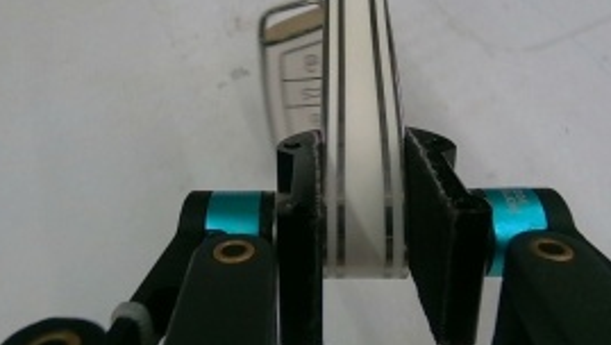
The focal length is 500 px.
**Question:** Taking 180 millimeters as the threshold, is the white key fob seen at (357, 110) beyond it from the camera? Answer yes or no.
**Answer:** no

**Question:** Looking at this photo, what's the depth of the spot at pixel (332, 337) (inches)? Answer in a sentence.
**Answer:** The spot at pixel (332, 337) is at a depth of 6.5 inches.

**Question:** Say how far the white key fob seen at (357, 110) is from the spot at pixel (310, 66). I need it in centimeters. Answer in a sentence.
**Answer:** The actual distance between the white key fob seen at (357, 110) and the spot at pixel (310, 66) is close to 8.8 centimeters.

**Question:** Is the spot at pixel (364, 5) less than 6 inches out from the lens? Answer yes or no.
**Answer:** yes

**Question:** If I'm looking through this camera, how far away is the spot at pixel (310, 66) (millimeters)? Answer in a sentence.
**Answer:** The camera sees the spot at pixel (310, 66) at a depth of 173 millimeters.

